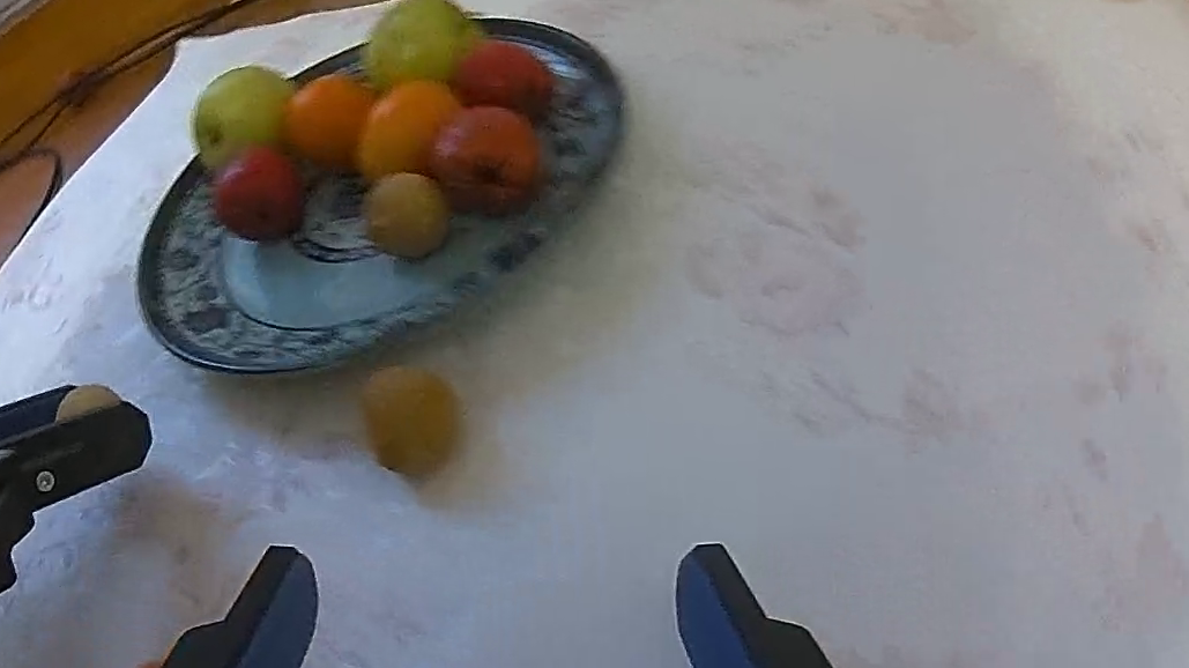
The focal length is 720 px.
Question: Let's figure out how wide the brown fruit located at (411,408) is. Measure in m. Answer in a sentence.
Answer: The span of the brown fruit located at (411,408) from edge to edge is 0.022 meters.

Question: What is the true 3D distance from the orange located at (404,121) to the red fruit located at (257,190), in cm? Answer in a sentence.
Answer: In the real scene, the orange located at (404,121) and the red fruit located at (257,190) are separated by 5.3 centimeters, point to point.

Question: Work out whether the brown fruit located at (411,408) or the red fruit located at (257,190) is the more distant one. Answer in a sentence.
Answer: Ranking the brown fruit located at (411,408) and the red fruit located at (257,190) by depth, the farther comes out as the red fruit.

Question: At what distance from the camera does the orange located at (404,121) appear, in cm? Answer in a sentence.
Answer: Measured from the camera, the orange located at (404,121) is 20.7 centimeters away.

